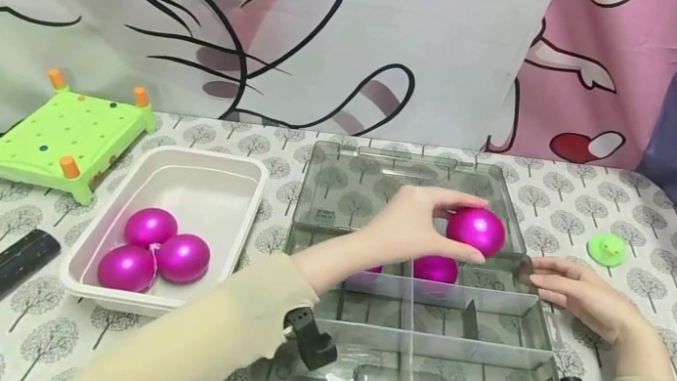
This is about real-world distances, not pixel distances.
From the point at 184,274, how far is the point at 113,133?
0.855ft

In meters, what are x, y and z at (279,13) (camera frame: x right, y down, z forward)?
(-0.080, -0.263, 0.590)

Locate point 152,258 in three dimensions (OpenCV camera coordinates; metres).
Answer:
(-0.205, 0.081, 0.526)

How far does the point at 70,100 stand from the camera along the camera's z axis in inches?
26.56

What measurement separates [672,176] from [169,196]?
763 mm

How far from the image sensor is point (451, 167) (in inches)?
28.60

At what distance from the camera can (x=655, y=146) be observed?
66.9 centimetres

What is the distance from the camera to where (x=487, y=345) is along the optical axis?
0.519m

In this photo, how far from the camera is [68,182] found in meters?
0.583

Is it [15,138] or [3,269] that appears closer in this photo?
[3,269]

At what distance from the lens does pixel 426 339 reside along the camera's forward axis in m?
0.513

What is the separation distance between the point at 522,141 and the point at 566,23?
0.743ft

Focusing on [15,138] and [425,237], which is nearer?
[425,237]

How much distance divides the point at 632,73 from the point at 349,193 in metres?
0.439

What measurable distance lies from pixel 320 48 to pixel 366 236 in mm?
349

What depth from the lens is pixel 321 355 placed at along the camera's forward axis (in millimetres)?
403

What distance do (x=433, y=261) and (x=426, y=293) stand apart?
44mm

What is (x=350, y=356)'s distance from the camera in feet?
1.665

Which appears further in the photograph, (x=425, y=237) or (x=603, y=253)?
(x=603, y=253)

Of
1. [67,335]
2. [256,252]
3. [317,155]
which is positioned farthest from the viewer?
[317,155]

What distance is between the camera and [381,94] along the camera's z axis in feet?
2.243

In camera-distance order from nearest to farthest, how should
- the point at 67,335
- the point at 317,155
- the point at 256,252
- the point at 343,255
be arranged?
the point at 343,255, the point at 67,335, the point at 256,252, the point at 317,155

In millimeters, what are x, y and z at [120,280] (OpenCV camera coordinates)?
(-229, 103, 507)
